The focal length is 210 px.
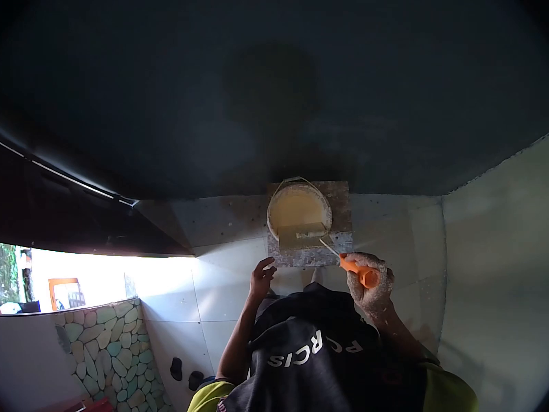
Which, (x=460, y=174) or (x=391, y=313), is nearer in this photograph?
(x=391, y=313)

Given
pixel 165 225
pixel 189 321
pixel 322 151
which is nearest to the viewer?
pixel 322 151

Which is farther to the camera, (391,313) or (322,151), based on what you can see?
(322,151)

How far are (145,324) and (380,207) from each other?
2.206 m

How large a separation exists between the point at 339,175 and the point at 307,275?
0.730 m

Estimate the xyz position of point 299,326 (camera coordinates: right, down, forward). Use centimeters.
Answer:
(5.1, 23.8, 36.7)

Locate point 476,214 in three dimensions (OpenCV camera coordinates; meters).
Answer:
(2.184, 0.046, 1.480)

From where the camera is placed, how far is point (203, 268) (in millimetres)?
1456

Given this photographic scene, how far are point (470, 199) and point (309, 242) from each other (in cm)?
216.9

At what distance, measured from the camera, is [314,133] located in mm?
827

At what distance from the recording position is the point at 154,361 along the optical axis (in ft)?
3.907

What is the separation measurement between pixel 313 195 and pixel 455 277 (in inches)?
65.90

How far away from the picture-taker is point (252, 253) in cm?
148.9

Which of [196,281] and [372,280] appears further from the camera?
[196,281]

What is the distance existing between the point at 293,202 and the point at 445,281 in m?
1.595

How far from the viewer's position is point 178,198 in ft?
5.240

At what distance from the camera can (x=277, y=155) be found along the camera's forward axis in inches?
41.34

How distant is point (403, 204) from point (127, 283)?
252.1 cm

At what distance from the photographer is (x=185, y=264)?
58.06 inches

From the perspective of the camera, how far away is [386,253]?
4.710 feet

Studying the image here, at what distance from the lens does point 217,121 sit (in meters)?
0.943

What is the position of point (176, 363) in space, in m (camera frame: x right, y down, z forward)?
(-0.810, 1.279, 1.226)

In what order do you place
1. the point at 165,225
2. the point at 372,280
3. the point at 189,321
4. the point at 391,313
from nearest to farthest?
the point at 372,280 < the point at 391,313 < the point at 189,321 < the point at 165,225
